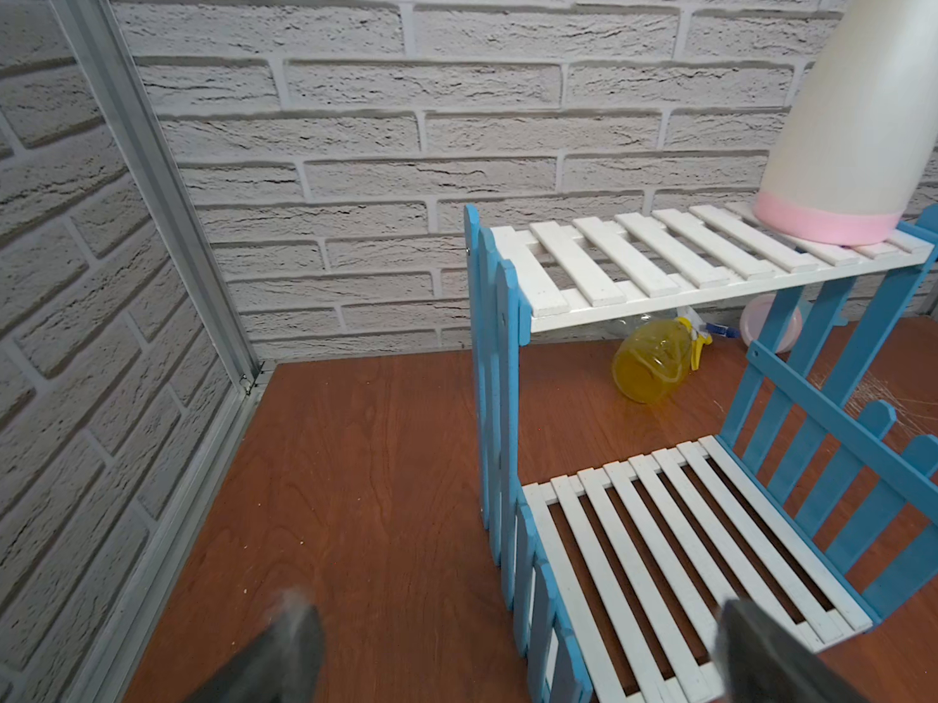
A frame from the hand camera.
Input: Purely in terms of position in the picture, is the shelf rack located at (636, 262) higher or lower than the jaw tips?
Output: higher
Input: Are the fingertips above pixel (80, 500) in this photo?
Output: no
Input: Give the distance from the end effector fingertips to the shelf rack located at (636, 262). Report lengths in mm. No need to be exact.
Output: 191
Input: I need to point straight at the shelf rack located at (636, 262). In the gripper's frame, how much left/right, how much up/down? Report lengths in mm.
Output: 63 right / 34 up
